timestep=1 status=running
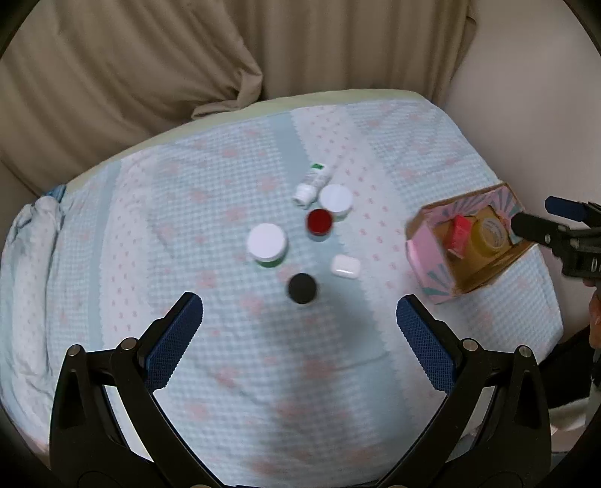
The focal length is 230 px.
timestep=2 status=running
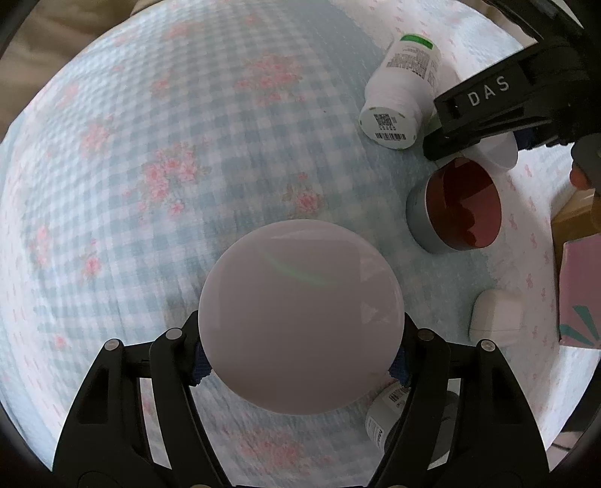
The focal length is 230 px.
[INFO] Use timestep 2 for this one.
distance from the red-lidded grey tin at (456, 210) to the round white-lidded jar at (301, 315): 88 millimeters
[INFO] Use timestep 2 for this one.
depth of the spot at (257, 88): 131 millimeters
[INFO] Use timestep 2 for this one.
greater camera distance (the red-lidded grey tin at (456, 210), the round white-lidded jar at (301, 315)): The red-lidded grey tin
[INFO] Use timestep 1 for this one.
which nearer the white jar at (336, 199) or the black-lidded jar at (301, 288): The black-lidded jar
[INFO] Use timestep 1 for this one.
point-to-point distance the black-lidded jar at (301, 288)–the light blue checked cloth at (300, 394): 186 millimeters
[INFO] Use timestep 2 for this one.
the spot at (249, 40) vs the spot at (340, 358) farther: The spot at (249, 40)
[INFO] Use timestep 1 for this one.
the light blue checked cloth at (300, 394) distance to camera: 315 millimeters
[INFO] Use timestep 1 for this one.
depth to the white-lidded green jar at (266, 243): 402 millimeters
